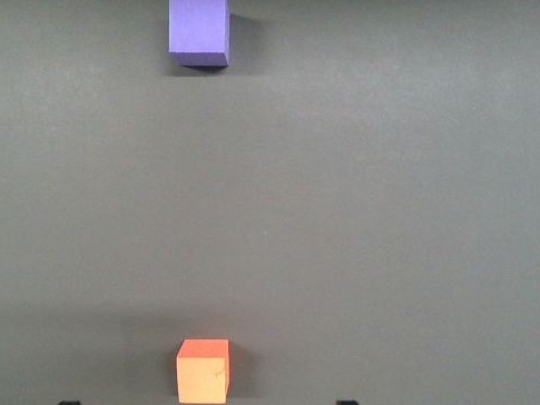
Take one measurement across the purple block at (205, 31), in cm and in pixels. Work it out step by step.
Actual size: about 6.5 cm
Endpoints: (168, 31), (228, 31)
Size in the image = 228 - 168 = 60 px
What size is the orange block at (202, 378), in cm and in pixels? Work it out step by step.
Actual size: about 8.5 cm
Endpoints: (202, 338), (202, 404)
Size in the image = 404 - 338 = 66 px
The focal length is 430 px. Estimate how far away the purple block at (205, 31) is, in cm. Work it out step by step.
Distance from the camera = focal length * actual size / size in the image = 430 * 6.5 / 60 = 46.6 cm
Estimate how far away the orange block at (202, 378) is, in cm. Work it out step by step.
Distance from the camera = focal length * actual size / size in the image = 430 * 8.5 / 66 = 55.4 cm
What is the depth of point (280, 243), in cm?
55.4
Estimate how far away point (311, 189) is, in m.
0.538
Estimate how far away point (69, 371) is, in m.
0.611
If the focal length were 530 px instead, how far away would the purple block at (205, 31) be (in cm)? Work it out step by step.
Distance from the camera = focal length * actual size / size in the image = 530 * 6.5 / 60 = 57.4 cm
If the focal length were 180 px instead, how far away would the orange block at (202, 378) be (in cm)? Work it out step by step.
Distance from the camera = focal length * actual size / size in the image = 180 * 8.5 / 66 = 23.2 cm
